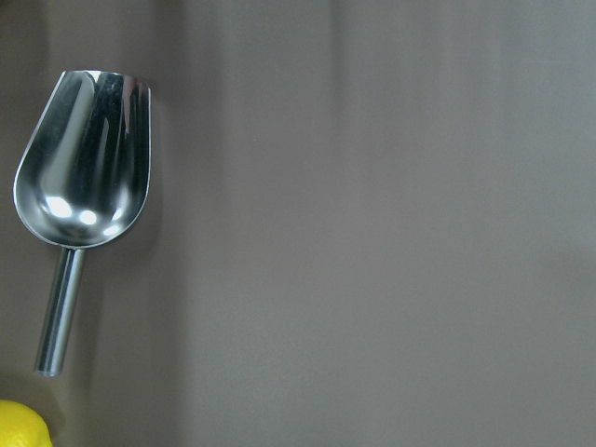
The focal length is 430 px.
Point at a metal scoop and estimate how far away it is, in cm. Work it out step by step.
Position in the image: (81, 182)
Opposite edges: (14, 195), (114, 237)
Span in the image = sqrt((114 - 14)^2 + (237 - 195)^2) = 108 px
Real span ≈ 7.7 cm
Distance = focal length * real span / span in the image = 430 * 7.7 / 108 = 30.7 cm
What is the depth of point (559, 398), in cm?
40.3
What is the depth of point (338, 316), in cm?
38.4
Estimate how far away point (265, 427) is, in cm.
38.4
